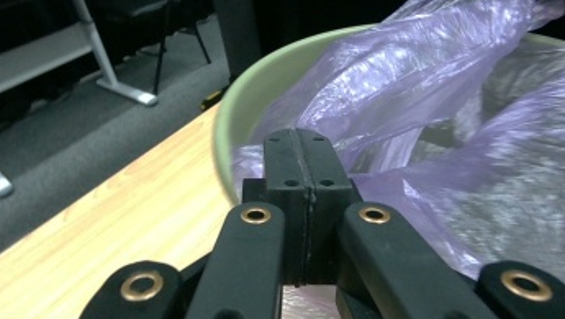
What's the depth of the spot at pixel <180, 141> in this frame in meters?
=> 0.501 m
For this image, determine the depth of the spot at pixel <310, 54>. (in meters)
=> 0.250 m
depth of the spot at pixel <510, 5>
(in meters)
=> 0.186 m
